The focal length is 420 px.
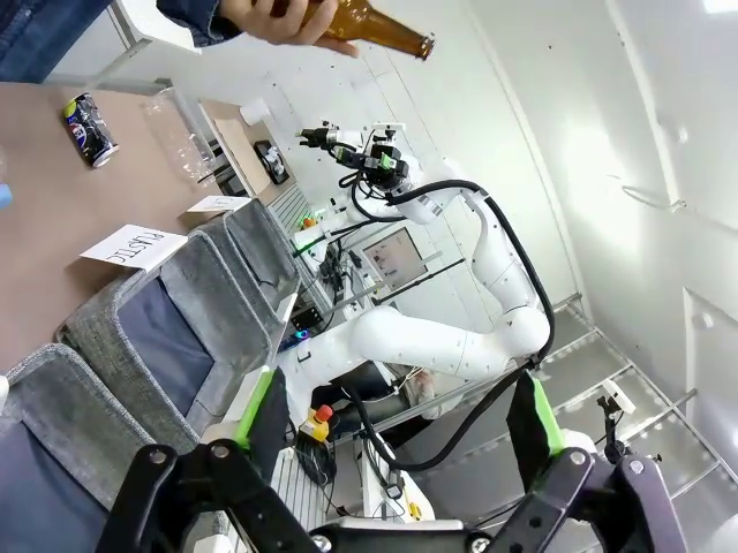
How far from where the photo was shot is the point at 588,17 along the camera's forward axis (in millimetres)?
2011

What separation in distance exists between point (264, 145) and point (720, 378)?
3451 millimetres

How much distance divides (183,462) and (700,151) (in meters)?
2.616

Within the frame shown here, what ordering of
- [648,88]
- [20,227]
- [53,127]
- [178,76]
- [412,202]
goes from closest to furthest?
[20,227] → [53,127] → [412,202] → [648,88] → [178,76]

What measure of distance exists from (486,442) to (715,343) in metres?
1.985

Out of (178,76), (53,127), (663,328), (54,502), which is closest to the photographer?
(54,502)

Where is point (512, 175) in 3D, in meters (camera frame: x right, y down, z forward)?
(1.273, -0.949, 3.483)

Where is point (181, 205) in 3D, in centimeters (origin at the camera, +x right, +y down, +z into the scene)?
(-36.9, -15.2, 75.8)

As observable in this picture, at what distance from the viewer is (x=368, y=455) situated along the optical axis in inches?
46.20

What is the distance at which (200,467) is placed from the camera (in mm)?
96

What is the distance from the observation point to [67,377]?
27.8 cm

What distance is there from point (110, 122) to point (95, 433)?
0.560 meters

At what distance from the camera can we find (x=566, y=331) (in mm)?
3798

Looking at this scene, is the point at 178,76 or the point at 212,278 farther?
the point at 178,76

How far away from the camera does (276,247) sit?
95.2 cm

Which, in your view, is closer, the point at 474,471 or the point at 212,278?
the point at 212,278

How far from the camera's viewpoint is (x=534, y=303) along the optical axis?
891 mm

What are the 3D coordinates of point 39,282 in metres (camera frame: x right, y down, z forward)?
(-0.358, 0.000, 0.355)

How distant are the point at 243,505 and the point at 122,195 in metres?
0.645

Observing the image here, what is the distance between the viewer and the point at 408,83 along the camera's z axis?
10.557ft

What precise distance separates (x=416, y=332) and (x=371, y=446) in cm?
51.9

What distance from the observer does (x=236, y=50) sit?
10.031ft

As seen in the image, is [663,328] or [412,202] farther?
[663,328]
